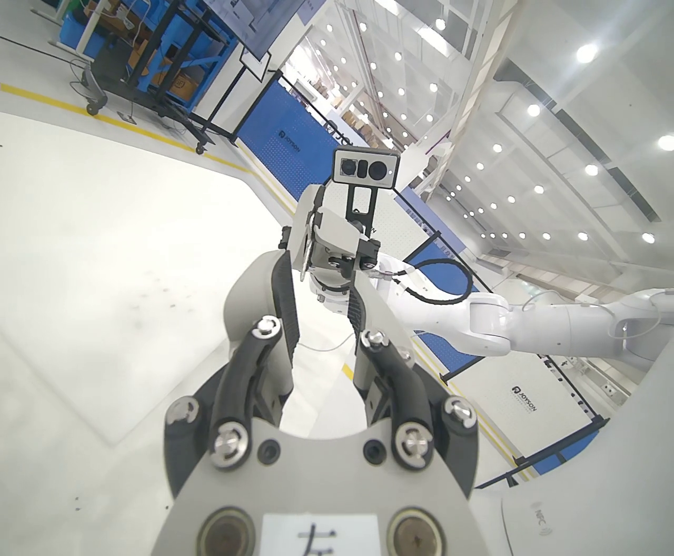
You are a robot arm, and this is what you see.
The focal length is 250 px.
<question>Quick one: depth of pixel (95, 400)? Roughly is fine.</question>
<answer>~20 cm.</answer>
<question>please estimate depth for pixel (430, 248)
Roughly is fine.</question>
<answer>~296 cm.</answer>
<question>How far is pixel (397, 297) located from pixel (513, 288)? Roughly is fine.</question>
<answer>~709 cm.</answer>
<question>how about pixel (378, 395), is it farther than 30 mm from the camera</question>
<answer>Yes.</answer>
